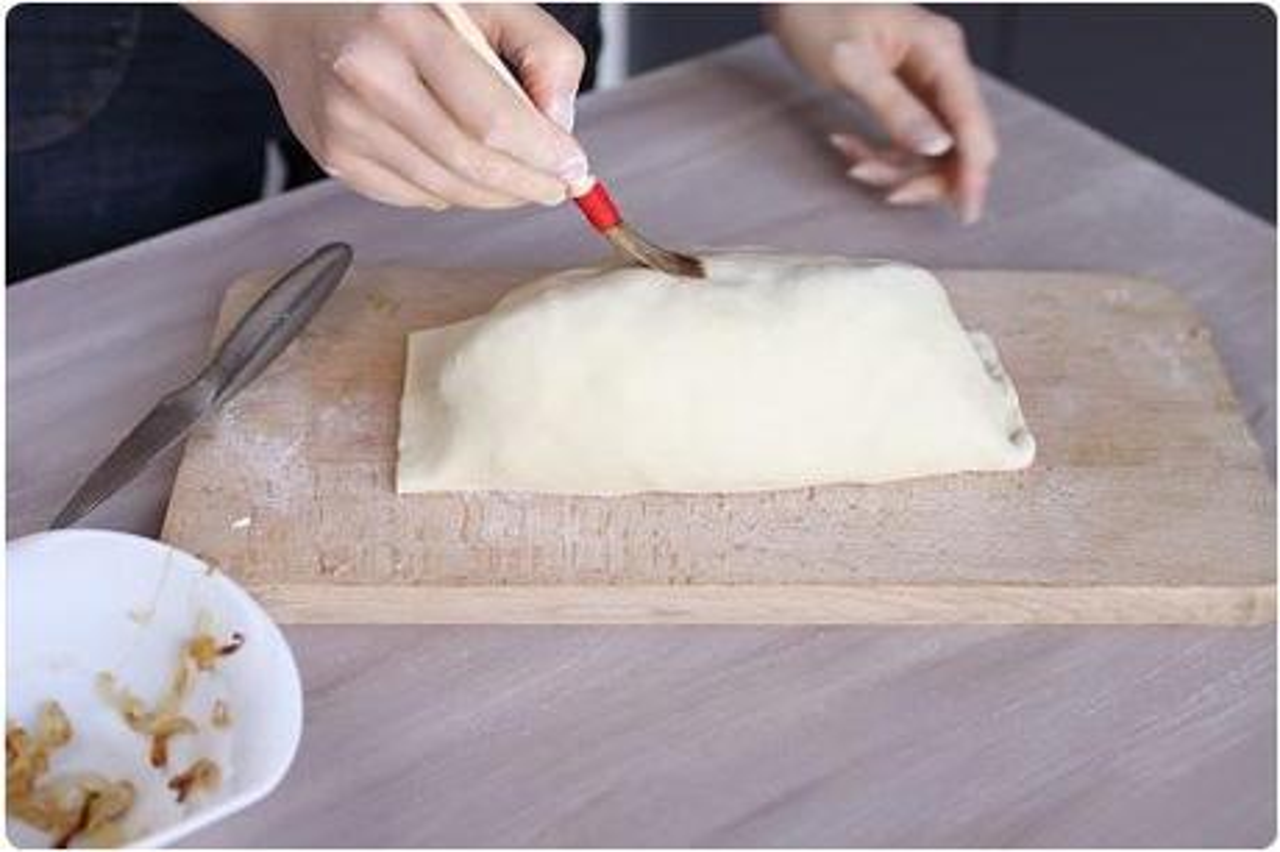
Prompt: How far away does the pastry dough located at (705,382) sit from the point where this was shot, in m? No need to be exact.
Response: Its depth is about 0.87 metres.

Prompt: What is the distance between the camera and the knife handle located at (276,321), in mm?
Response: 927 millimetres from the camera.

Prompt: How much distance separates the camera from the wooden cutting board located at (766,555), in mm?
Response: Somewhere near 858 millimetres.

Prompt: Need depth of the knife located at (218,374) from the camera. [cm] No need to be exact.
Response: That's 90 centimetres.

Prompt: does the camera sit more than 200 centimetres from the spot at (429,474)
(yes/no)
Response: no

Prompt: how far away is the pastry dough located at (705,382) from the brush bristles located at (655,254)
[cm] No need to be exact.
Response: Straight line: 6 centimetres.

